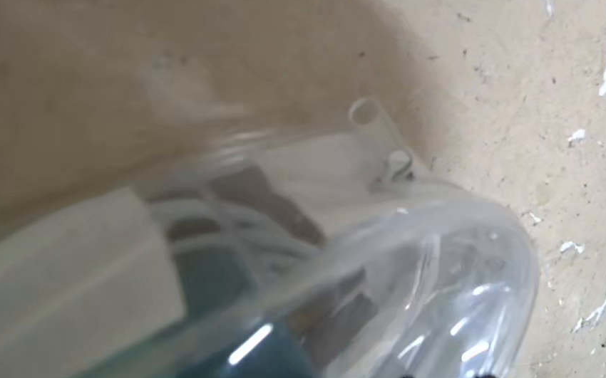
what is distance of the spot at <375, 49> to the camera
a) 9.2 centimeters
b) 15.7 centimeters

a

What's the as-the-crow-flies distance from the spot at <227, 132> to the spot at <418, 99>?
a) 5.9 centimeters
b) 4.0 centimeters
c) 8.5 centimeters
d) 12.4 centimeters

b

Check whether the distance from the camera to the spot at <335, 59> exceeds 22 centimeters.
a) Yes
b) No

b

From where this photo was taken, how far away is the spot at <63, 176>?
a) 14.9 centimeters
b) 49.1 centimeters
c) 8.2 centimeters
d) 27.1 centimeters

c

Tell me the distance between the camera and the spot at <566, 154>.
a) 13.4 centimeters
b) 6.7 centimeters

a

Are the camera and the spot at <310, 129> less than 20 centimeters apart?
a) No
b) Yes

b

